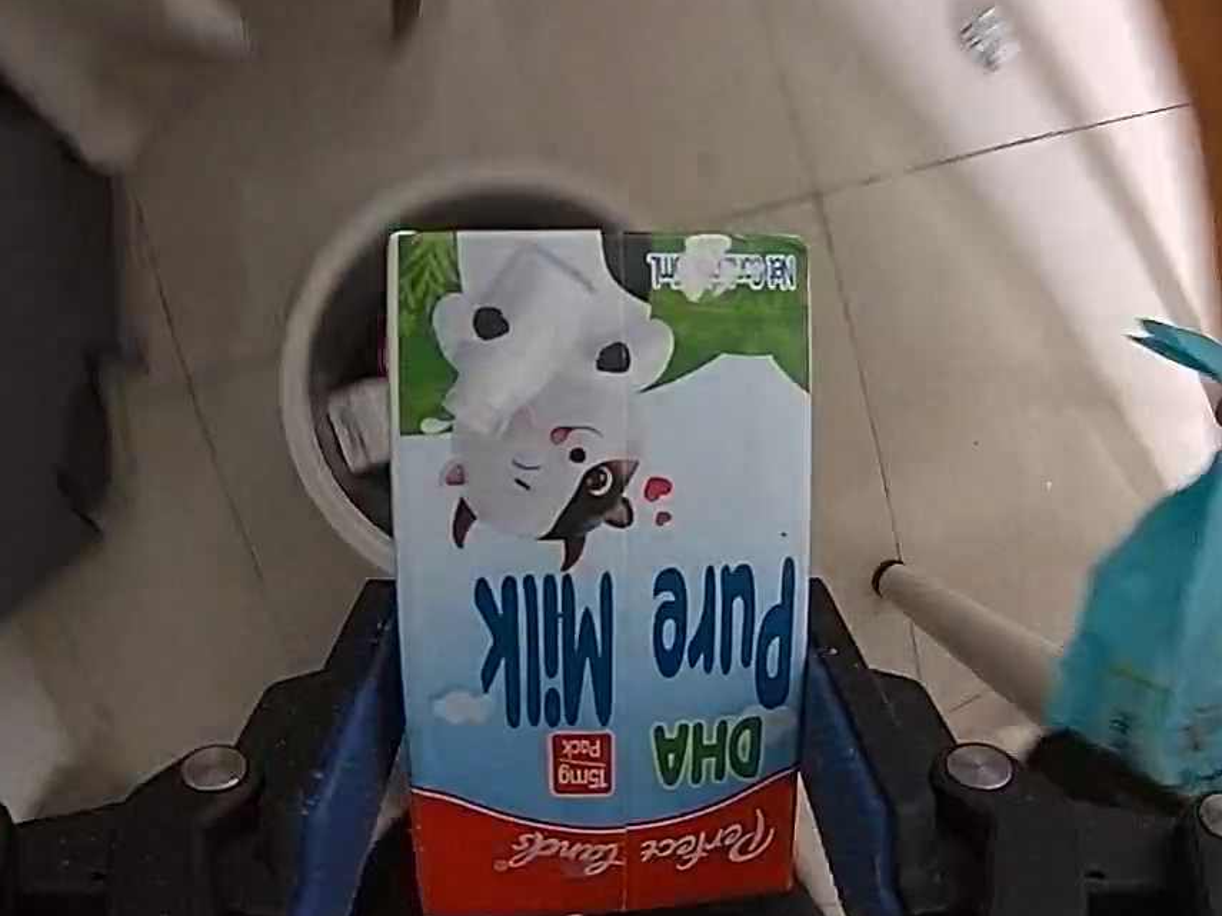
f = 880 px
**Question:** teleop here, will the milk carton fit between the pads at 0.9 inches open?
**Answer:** No

